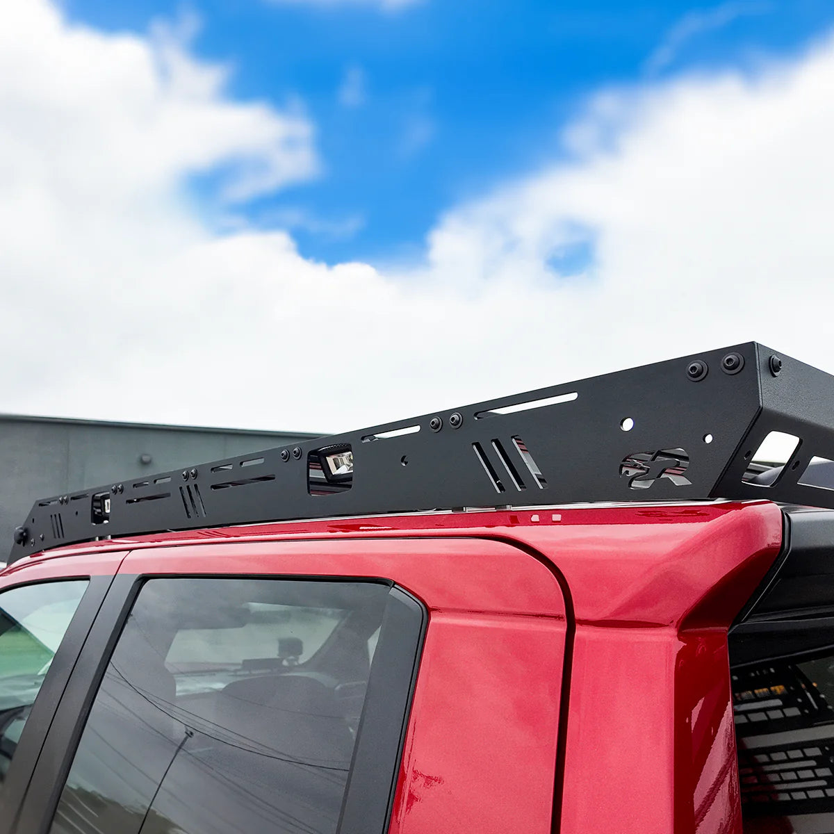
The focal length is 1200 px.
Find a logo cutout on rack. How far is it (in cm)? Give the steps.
Location: (655, 468)
Opposite edges: (620, 471), (688, 464)
Size in the image = sqrt((688 - 620)^2 + (471 - 464)^2) = 68 px
Physical size ≈ 7.5 cm
Distance = focal length * physical size / size in the image = 1200 * 7.5 / 68 = 132.4 cm
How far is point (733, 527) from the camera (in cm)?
109.9
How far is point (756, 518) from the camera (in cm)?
110.5
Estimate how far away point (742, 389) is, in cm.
120.7
